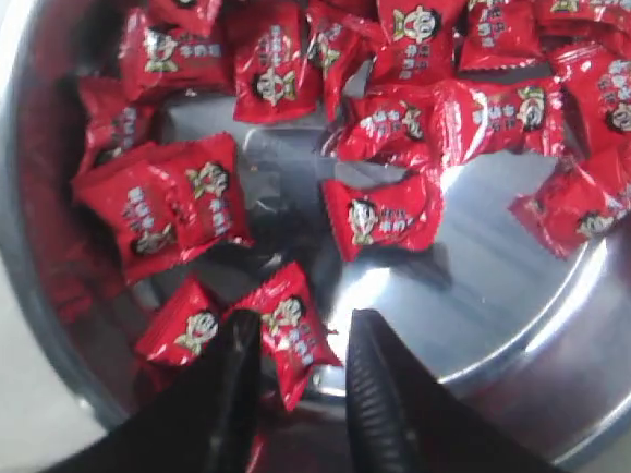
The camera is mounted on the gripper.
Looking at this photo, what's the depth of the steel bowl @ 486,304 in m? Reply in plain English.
The image puts the steel bowl @ 486,304 at a depth of 0.208 m.
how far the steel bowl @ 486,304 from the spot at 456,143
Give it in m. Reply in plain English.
Between the steel bowl @ 486,304 and the spot at 456,143, the distance is 0.064 m.
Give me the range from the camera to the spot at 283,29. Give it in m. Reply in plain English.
The spot at 283,29 is at a depth of 0.179 m.
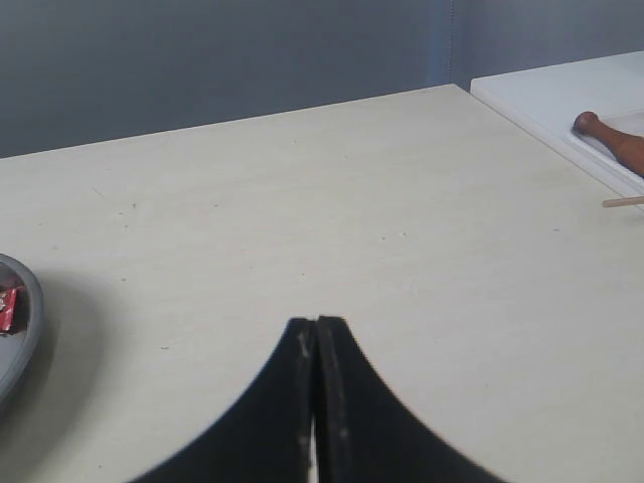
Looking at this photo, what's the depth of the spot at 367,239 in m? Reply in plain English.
The image puts the spot at 367,239 at a depth of 0.431 m.
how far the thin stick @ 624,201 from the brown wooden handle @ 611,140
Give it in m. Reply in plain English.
Between the thin stick @ 624,201 and the brown wooden handle @ 611,140, the distance is 0.107 m.
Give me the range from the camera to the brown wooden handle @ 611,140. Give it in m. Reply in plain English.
The brown wooden handle @ 611,140 is at a depth of 0.488 m.
